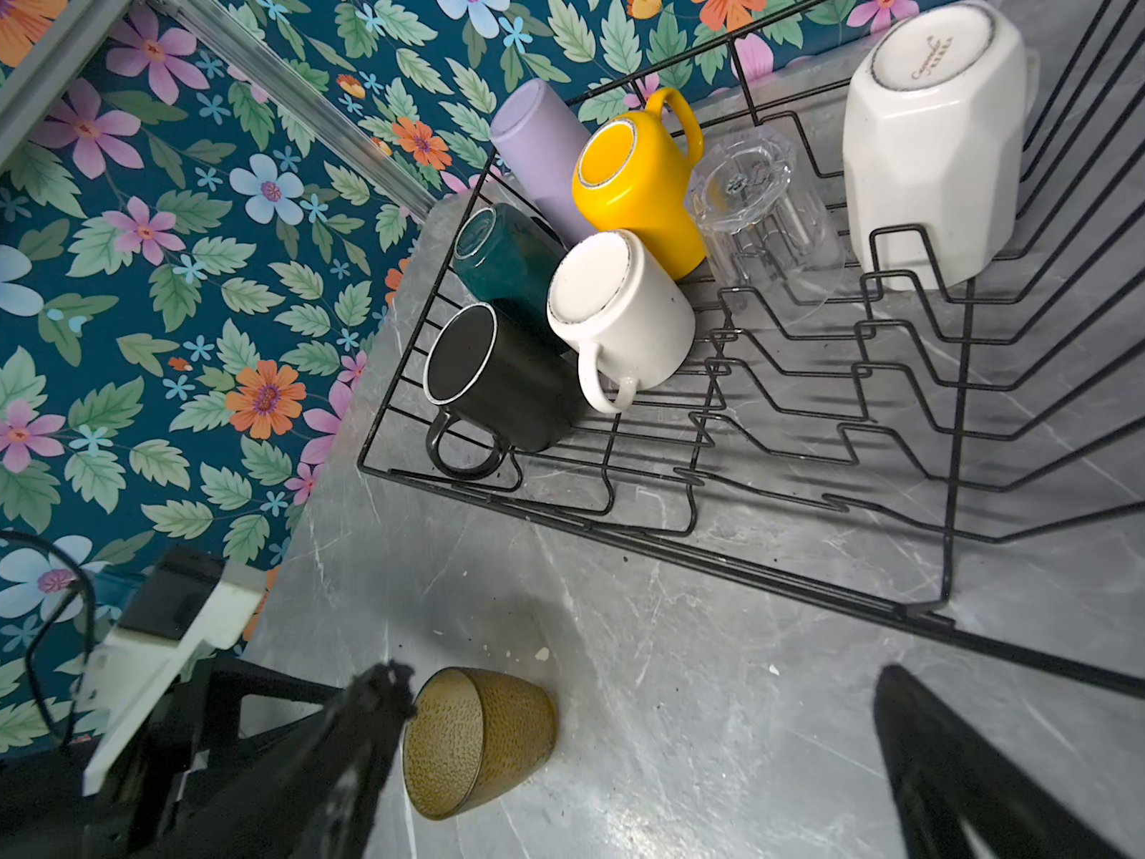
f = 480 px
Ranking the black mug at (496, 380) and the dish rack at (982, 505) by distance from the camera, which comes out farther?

In terms of distance to the camera, between the black mug at (496, 380) and the dish rack at (982, 505) the larger belongs to the black mug.

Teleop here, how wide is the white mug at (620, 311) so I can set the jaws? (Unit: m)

The true width of the white mug at (620, 311) is 0.081m.

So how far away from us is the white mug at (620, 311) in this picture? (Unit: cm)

The white mug at (620, 311) sits 30.5cm from the camera.

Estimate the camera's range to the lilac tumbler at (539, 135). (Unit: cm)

From the lens, the lilac tumbler at (539, 135) is about 37.3cm away.

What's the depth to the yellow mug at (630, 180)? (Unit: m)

From the lens, the yellow mug at (630, 180) is about 0.320m away.

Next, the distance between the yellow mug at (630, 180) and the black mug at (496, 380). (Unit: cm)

The estimated distance from the black mug at (496, 380) to the yellow mug at (630, 180) is 15.6cm.

